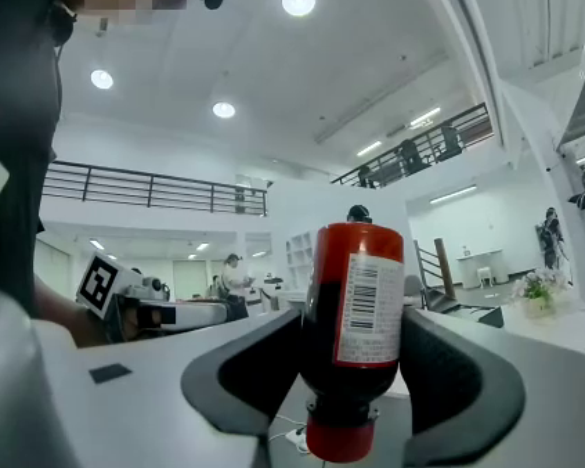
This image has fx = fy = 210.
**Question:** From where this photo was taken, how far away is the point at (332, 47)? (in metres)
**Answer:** 3.634m.

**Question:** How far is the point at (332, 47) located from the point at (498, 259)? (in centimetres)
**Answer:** 616.1cm.

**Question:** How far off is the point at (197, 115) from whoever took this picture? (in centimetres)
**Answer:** 555.1cm.

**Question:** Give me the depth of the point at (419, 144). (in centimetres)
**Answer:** 390.5cm.

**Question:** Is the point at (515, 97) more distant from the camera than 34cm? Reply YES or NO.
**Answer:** YES.

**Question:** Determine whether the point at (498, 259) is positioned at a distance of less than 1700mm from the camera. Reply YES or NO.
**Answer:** NO.

